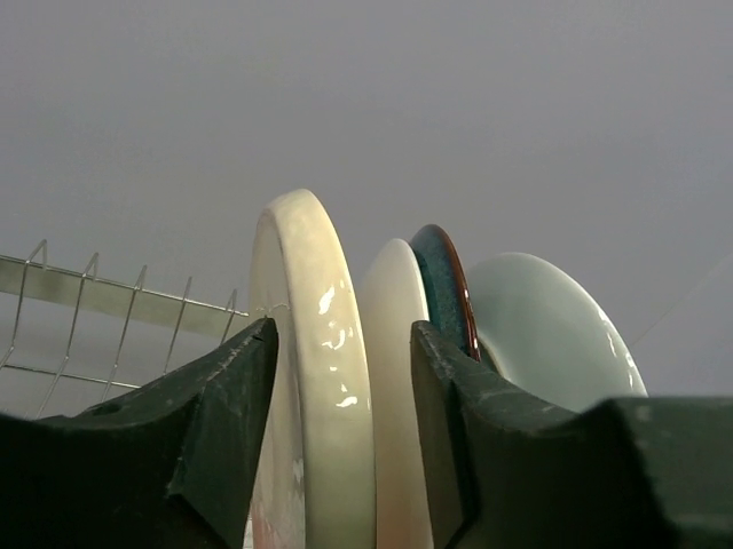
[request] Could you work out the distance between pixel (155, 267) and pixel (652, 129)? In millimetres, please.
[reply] 490 mm
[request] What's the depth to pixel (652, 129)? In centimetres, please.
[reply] 43.4 cm
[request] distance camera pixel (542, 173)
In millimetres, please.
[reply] 438 mm
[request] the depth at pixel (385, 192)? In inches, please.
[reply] 16.3 in
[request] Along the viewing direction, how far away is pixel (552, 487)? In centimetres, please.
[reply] 4.8 cm
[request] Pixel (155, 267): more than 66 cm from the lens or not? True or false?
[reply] false
